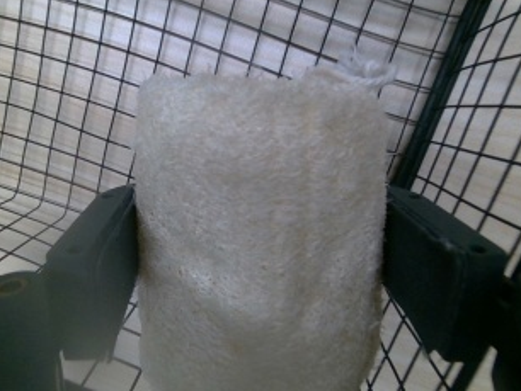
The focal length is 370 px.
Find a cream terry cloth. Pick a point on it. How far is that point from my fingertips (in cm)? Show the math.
Where the fingertips would meet: pixel (251, 208), depth ≈ 11.2 cm
Cream terry cloth: pixel (257, 230), depth ≈ 7.4 cm
Forward = object depth - fingertip depth = 7.4 - 11.2 = -3.8 cm
Right of the fingertips ≈ -0.2 cm
Down from the fingertips ≈ 0.2 cm
Distance = √(forward² + right² + down²) = √((-3.8)² + (-0.2)² + 0.2²) = 3.8 cm
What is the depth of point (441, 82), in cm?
13.6
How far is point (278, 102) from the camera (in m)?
0.071
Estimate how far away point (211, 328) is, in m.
0.079
